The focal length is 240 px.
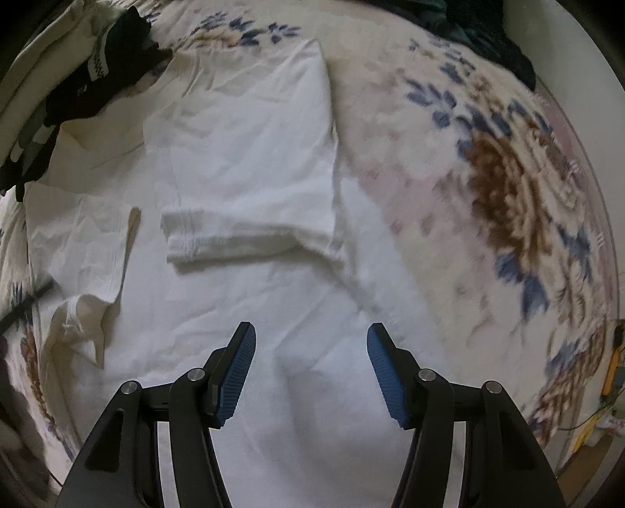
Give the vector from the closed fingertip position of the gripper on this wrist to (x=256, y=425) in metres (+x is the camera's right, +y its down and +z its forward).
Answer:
(-0.038, 0.071, 0.003)

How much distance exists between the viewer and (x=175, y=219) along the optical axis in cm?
15.3

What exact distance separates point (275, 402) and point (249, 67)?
0.997ft

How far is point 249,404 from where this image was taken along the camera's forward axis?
0.137 m

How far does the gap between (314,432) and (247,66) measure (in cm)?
33.4

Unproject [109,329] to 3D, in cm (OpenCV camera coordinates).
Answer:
(-17.6, 5.6, 15.0)

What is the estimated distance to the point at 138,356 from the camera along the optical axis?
144 millimetres

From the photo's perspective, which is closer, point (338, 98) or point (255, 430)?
point (255, 430)

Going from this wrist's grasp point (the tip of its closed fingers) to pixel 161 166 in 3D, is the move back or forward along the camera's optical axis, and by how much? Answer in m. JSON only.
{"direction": "forward", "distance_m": 0.043}

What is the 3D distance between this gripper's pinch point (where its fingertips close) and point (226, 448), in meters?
0.115

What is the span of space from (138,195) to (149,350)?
0.133 m

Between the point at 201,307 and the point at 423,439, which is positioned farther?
the point at 201,307

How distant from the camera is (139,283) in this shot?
158 millimetres

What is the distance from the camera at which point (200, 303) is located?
0.507 ft

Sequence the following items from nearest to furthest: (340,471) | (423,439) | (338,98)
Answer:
1. (423,439)
2. (340,471)
3. (338,98)

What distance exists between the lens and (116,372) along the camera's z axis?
0.139 metres

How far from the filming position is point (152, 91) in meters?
0.179

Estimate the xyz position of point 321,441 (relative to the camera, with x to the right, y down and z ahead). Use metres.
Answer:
(0.007, 0.120, 0.132)

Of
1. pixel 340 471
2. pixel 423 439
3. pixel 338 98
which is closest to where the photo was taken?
pixel 423 439

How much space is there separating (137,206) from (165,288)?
82 mm

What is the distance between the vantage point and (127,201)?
166 mm

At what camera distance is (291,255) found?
0.163 meters

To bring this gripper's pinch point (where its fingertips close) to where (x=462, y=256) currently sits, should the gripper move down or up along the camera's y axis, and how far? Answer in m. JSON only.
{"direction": "up", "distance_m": 0.043}

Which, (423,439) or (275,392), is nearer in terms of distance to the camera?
(423,439)

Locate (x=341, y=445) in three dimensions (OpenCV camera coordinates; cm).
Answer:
(2.1, 12.5, 13.1)

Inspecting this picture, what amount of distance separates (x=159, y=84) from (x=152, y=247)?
0.679 feet

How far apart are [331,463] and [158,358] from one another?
148 millimetres
